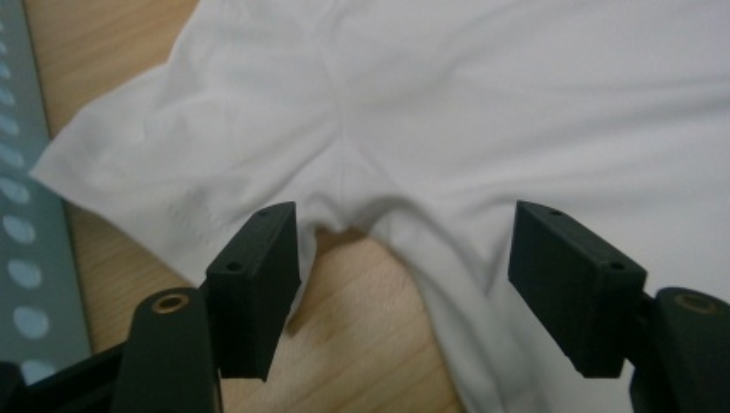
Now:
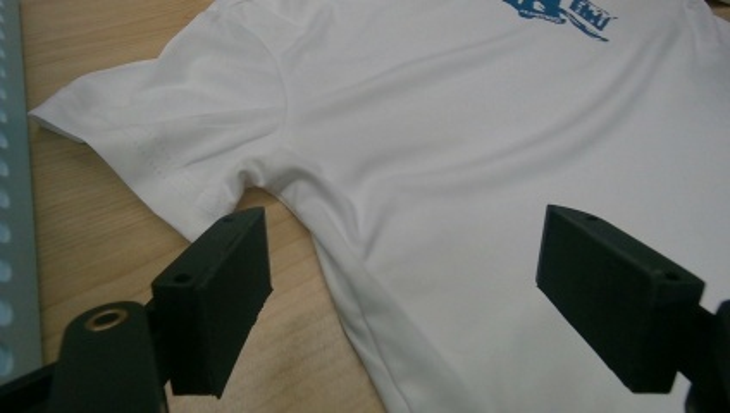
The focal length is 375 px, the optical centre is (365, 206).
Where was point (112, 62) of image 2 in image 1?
[135, 62]
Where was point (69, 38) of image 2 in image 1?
[83, 37]
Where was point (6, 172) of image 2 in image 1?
[30, 244]
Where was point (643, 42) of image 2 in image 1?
out of view
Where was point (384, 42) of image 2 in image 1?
out of view
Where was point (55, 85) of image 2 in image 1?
[77, 102]
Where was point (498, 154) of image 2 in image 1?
[666, 133]
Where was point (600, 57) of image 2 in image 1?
out of view
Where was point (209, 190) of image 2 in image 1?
hidden
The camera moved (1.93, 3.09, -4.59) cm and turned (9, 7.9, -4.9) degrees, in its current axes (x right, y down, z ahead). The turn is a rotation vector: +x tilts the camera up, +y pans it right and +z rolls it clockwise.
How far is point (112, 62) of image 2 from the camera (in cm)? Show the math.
In image 1: (135, 62)
Lens distortion: small
Without the rotation = (135, 62) rotated by (-9, -7.9, 4.9) degrees = (84, 94)
Disparity in y = 94 − 62 = 32 px
Pixels from centre = 94 − 206 = -112 px
Depth = (focal length × move down − pixels from centre × move ahead) ÷ disparity = (375 × 3.09 − (-112) × (-4.59)) ÷ 32 = (1158.75 − 514.08) ÷ 32 = 644.67 ÷ 32 = 20.1 cm
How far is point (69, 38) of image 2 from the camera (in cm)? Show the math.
In image 1: (83, 37)
Lens distortion: small
Without the rotation = (83, 37) rotated by (-9, -7.9, 4.9) degrees = (30, 62)
Disparity in x = 30 − 69 = -39 px
Pixels from centre = 30 − 365 = -335 px
Depth = (focal length × move right − pixels from centre × move ahead) ÷ disparity = (375 × 1.93 − (-335) × (-4.59)) ÷ (-39) = (723.75 − 1537.65) ÷ (-39) = -813.9 ÷ (-39) = 20.9 cm
